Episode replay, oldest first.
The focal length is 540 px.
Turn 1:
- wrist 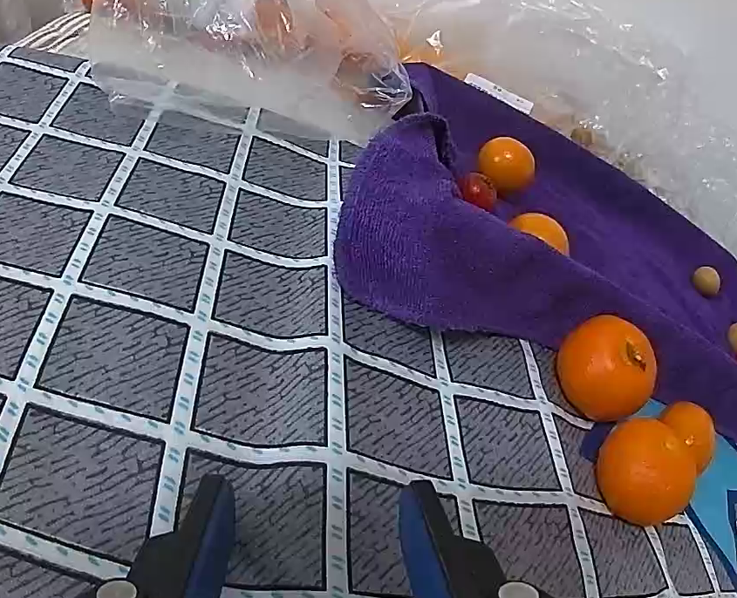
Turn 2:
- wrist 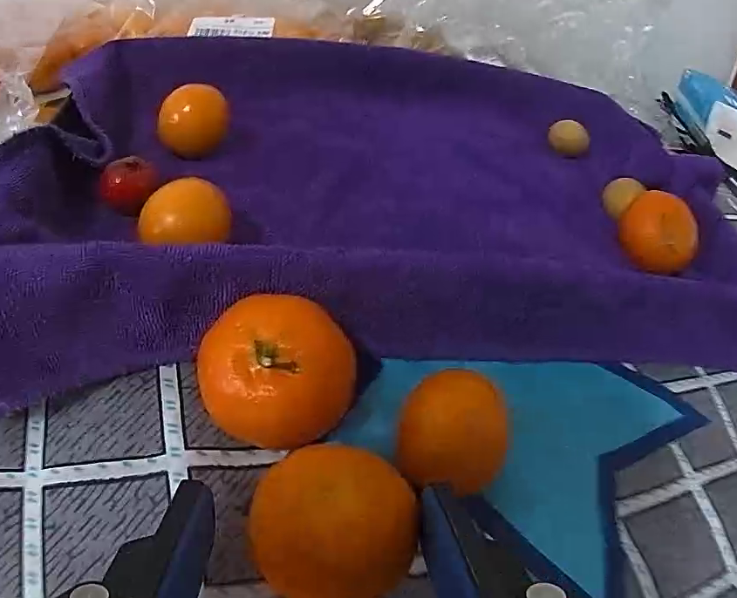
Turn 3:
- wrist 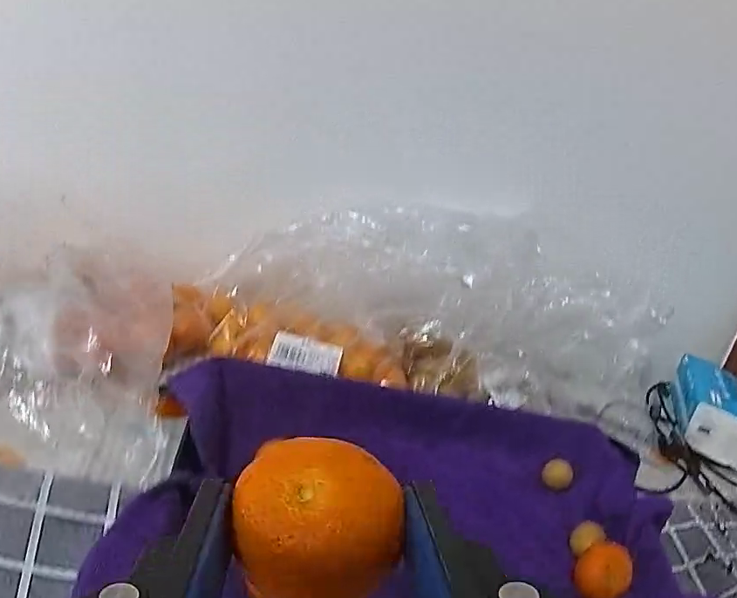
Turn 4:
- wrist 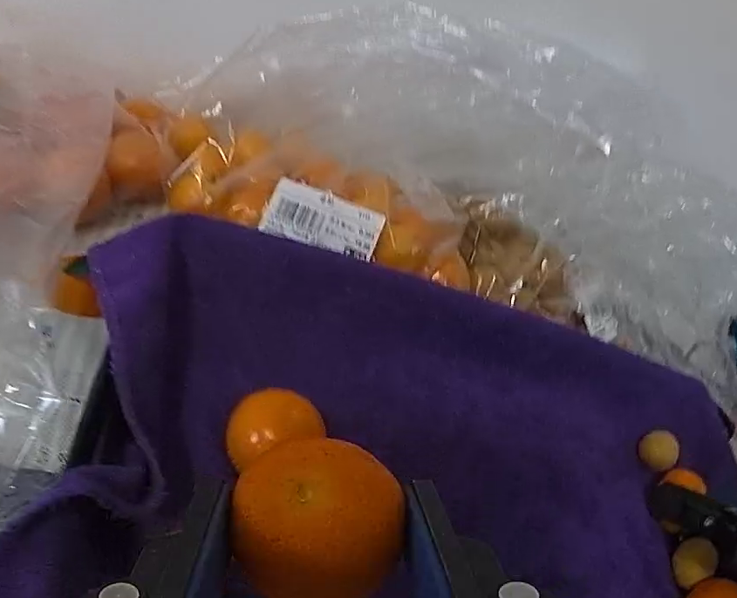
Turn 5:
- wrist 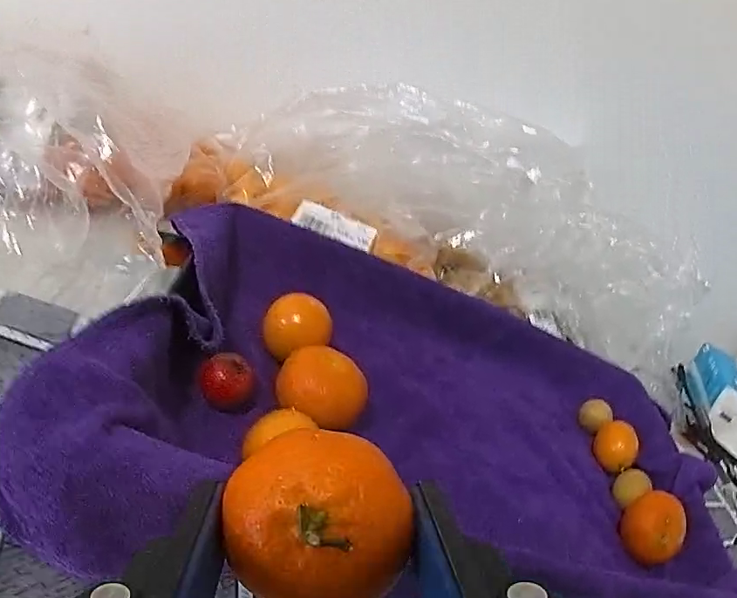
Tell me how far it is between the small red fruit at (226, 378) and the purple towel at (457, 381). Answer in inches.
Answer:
6.2in
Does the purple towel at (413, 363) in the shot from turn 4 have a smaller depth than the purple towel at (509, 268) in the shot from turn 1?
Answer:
no
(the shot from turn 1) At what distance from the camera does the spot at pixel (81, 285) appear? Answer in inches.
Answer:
5.5in
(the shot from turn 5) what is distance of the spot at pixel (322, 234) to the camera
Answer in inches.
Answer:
13.0in
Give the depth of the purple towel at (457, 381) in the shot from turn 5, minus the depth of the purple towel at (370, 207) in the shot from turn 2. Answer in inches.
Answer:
3.7in
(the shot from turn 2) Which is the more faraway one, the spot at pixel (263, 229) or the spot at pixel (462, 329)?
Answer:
the spot at pixel (263, 229)
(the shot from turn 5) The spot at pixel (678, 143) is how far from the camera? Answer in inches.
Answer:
18.9in
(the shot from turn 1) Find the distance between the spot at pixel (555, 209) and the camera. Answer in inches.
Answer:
13.2in
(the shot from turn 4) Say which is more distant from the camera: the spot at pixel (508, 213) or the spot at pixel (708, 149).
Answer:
the spot at pixel (708, 149)
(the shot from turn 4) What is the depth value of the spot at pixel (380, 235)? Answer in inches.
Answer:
10.5in
